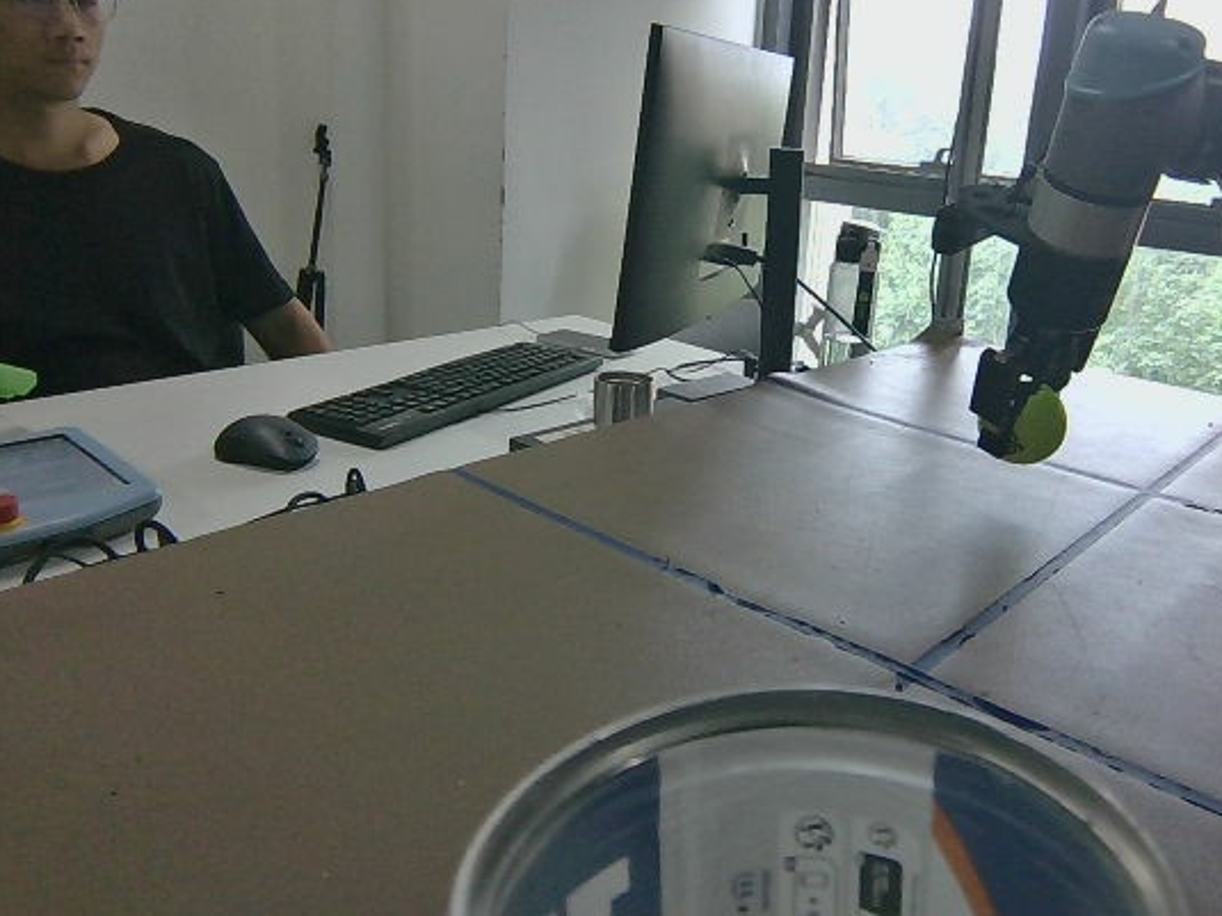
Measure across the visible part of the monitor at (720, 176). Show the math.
Actual size ~ 31.3 cm
Endpoints: (702, 320), (737, 43)
Apparent size = sqrt((737 - 702)**2 + (320 - 43)**2) = 279 px
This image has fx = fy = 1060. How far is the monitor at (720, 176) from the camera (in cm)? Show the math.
Depth = focal length * actual size / apparent size = 1060 * 31.3 / 279 = 118.9 cm
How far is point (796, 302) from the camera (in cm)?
127.1
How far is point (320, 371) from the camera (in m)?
1.40
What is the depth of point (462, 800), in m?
0.44
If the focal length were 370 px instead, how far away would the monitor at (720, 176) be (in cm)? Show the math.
Depth = focal length * actual size / apparent size = 370 * 31.3 / 279 = 41.5 cm
